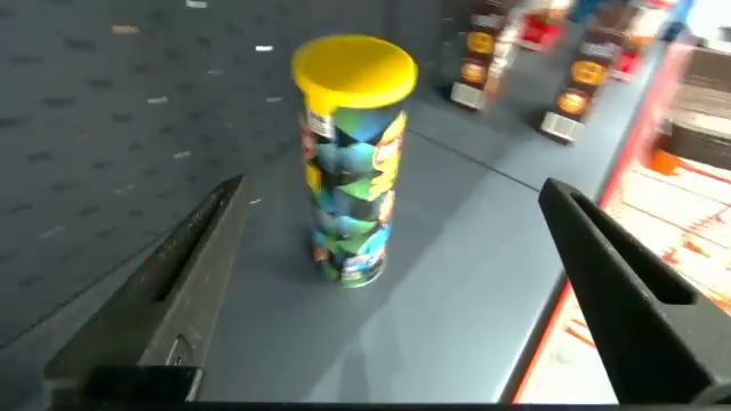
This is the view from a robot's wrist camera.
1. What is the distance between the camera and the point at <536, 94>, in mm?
about 589 millimetres
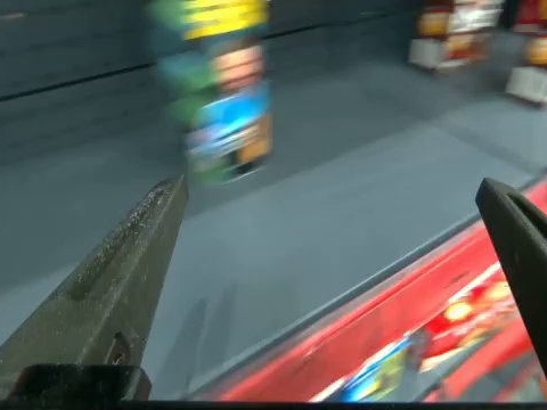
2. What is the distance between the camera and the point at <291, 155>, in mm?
about 313 millimetres
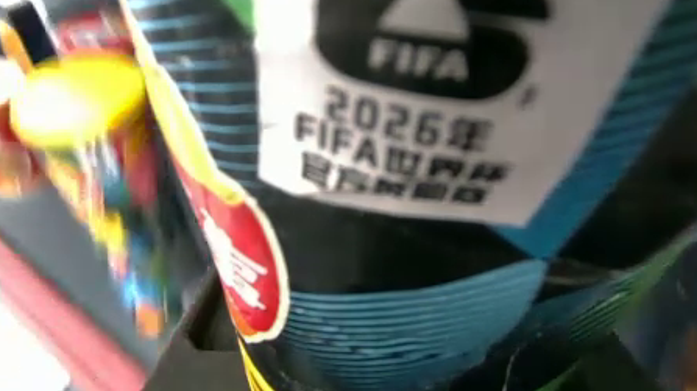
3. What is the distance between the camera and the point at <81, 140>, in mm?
about 245 millimetres
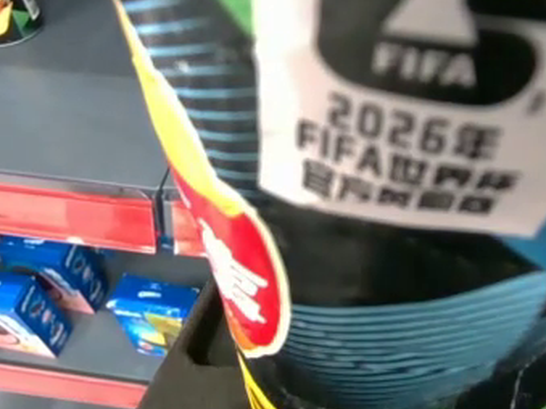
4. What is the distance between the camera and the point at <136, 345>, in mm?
about 722 millimetres
